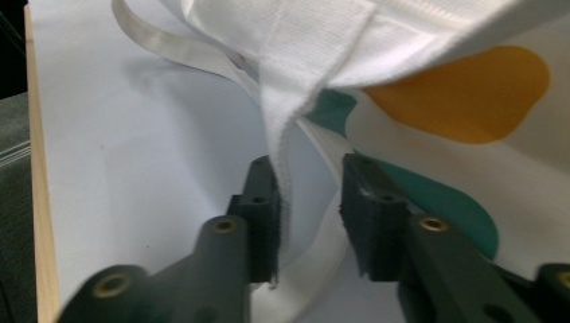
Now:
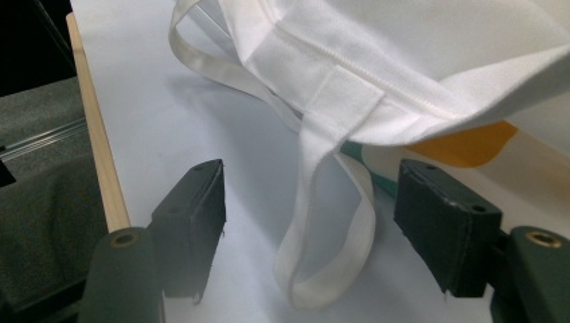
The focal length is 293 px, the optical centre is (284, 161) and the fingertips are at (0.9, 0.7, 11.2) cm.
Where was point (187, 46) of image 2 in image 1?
[139, 21]
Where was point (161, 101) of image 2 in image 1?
[114, 85]
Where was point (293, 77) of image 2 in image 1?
[239, 11]
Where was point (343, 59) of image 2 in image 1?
out of view
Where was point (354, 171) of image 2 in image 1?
[327, 149]
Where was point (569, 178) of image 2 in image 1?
out of view
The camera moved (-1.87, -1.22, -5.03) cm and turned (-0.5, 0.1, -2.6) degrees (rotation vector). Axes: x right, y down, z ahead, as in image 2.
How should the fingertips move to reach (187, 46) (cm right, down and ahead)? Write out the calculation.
Same point in image 1: (139, 21)
Lens distortion: small
Corrected for the turn = (139, 21) rotated by (0.5, -0.1, 2.6) degrees = (144, 11)
Shift in x = 144 − 187 = -43 px
Pixels from centre = 144 − 284 = -140 px
Depth = (focal length × move right − pixels from centre × move ahead) / shift = (293 × (-1.87) − (-140) × (-5.03)) / (-43) = (-547.91 − 704.2) / (-43) = -1252.11 / (-43) = 29.1 cm
Right of the camera = (x − centre x) × depth / focal length = (187 − 284) × 29.1 / 293 = -9.6 cm
Down from the camera = (y − centre y) × depth / focal length = (46 − 161) × 29.1 / 293 = -11.4 cm
Offset = (right, down, depth) − fingertips = (-9.6, -11.4, 29.1) − (0.9, 0.7, 11.2) = (-10.5, -12.1, 17.9) cm
Between the fingers? no
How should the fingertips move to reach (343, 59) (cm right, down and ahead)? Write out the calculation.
Same point in image 1: out of view, so can't triangulate
Depth by eye ≈ 10.7 cm
Right of the camera = (x − centre x) × depth / focal length = (343 − 284) × 10.7 / 293 = 2.2 cm
Down from the camera = (y − centre y) × depth / focal length = (59 − 161) × 10.7 / 293 = -3.7 cm
Offset = (right, down, depth) − fingertips = (2.2, -3.7, 10.7) − (0.9, 0.7, 11.2) = (1.3, -4.4, -0.5) cm
Between the fingers? no
